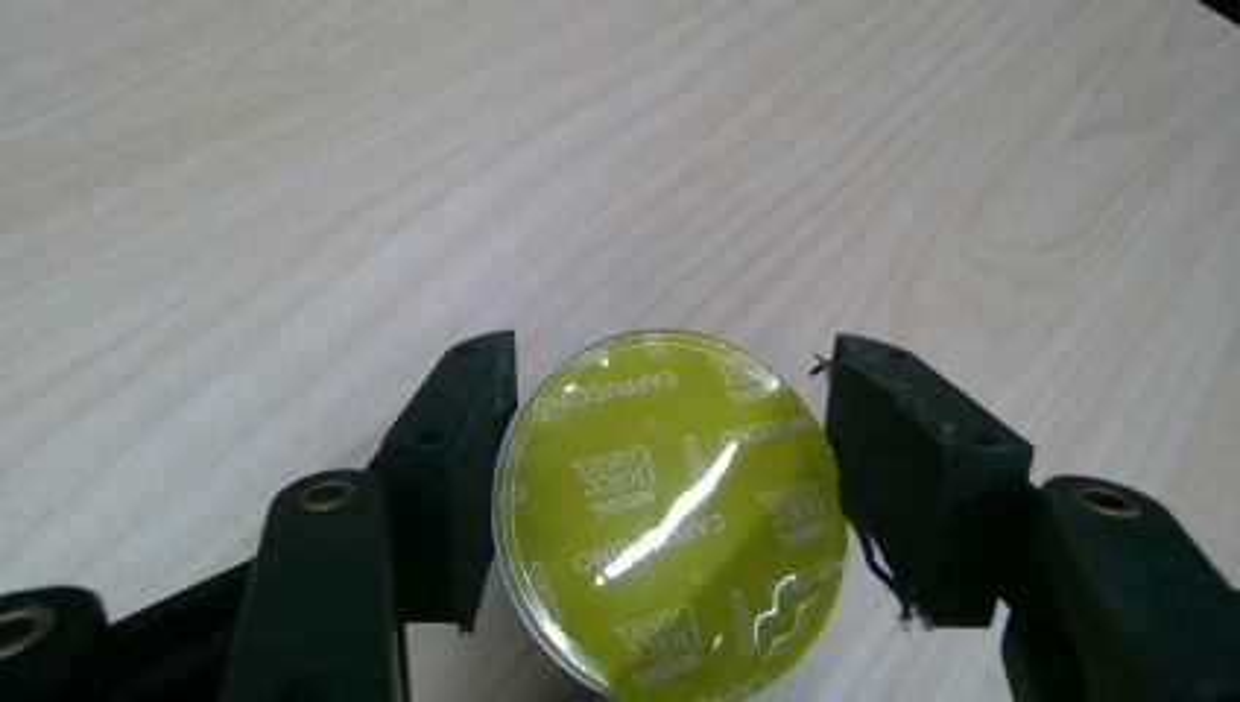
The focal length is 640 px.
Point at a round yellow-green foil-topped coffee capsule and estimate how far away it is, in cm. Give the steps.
Pixel: (674, 539)
Edges: (495, 516), (840, 516)
Size in pixels = 840 - 495 = 345 px
Real size ~ 4.4 cm
Depth = focal length * real size / size in pixels = 640 * 4.4 / 345 = 8.2 cm
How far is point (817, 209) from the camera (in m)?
0.184
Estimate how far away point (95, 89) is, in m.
0.158
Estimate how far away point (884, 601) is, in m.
0.134
